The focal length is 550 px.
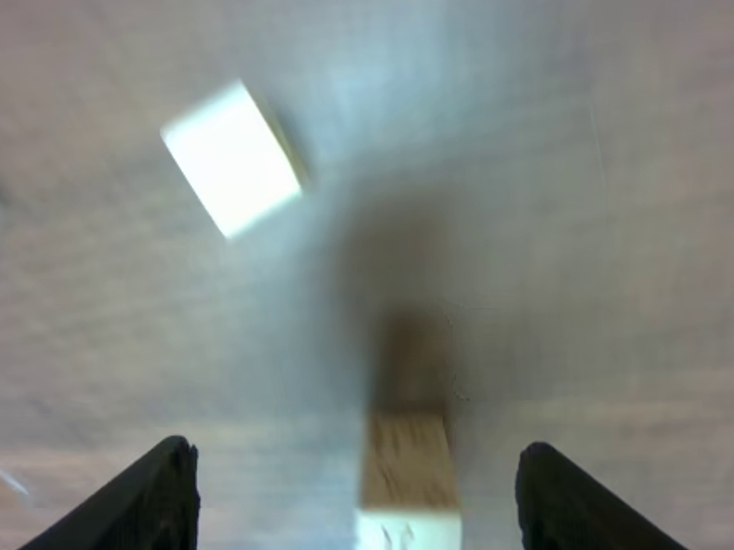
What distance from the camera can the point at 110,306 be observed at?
21.1cm

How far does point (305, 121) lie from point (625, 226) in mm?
122

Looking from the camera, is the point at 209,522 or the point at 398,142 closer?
the point at 398,142

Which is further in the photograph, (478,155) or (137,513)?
(478,155)

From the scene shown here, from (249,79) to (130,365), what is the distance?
0.119 m

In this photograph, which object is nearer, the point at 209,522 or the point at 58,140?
the point at 58,140

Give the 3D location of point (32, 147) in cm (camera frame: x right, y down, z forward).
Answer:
(-12.4, -4.7, 20.1)

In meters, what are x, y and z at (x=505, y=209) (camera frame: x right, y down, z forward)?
(0.051, -0.024, 0.199)

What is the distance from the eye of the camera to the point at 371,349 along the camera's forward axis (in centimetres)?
21.0

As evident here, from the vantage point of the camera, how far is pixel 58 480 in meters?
0.225

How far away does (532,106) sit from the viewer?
0.631ft

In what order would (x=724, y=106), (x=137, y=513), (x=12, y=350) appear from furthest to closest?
(x=12, y=350)
(x=724, y=106)
(x=137, y=513)

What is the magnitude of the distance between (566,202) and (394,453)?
4.34 inches

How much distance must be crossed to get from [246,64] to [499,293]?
124 millimetres

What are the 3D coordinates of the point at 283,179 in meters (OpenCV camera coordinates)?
(-0.026, -0.030, 0.171)

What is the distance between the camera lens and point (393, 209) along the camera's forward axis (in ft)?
0.658

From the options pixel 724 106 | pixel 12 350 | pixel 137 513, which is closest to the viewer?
pixel 137 513

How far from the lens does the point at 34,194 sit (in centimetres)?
20.4

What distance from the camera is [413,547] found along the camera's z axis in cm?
15.7

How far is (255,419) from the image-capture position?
0.217m

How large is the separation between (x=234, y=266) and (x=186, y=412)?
0.063 meters

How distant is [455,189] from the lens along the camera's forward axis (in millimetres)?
198

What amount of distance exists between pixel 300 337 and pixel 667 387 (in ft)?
0.468
